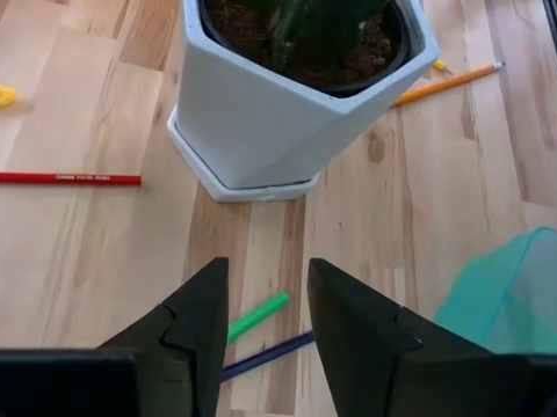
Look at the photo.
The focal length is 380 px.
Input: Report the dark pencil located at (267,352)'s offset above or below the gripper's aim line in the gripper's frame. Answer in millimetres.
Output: 122 mm down.
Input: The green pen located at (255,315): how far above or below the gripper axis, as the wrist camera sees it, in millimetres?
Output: 100 mm down.
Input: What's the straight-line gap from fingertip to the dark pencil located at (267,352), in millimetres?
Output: 165 mm.
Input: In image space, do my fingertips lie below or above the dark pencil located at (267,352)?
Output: Above.
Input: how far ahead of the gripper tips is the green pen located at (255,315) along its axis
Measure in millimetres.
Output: 122 mm.
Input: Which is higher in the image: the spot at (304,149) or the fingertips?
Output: The spot at (304,149).
